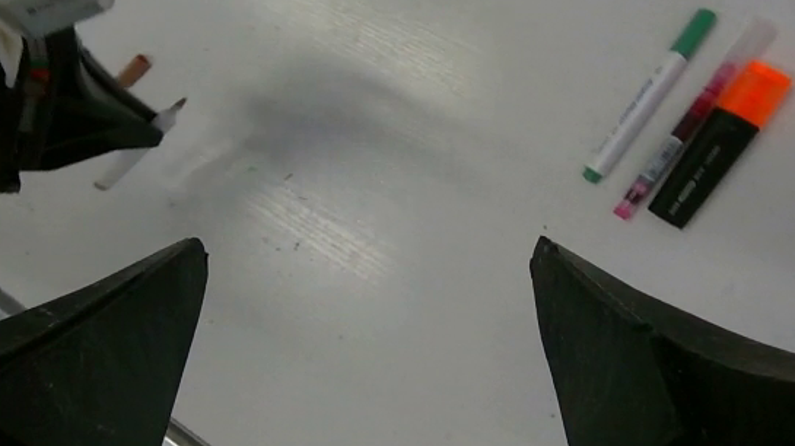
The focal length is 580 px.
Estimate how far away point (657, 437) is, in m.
0.081
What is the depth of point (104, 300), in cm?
10.2
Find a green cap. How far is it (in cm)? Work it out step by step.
Position in the image: (703, 21)
Endpoints: (680, 54), (711, 10)
Size in pixels = sqrt((711 - 680)**2 + (54 - 10)**2) = 54 px
Real size ~ 3.1 cm
Distance = focal length * real size / size in pixels = 580 * 3.1 / 54 = 33.3 cm
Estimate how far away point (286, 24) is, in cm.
43.1
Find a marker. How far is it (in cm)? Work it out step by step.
Position in the image: (652, 94)
Endpoints: (589, 181), (711, 10)
Size in pixels = sqrt((711 - 589)**2 + (181 - 10)**2) = 210 px
Real size ~ 12.5 cm
Distance = focal length * real size / size in pixels = 580 * 12.5 / 210 = 34.5 cm
